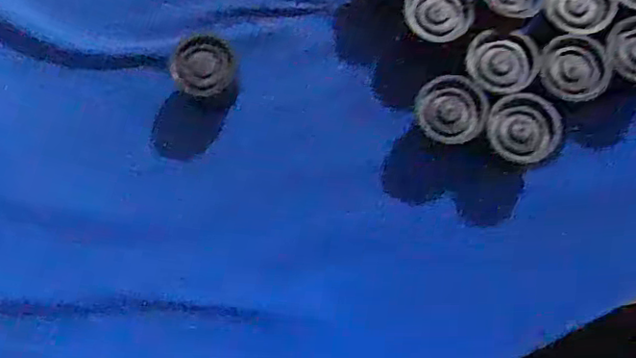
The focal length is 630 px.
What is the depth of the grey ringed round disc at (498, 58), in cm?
31.5
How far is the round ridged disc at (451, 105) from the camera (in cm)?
31.4
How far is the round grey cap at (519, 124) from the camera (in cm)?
30.8
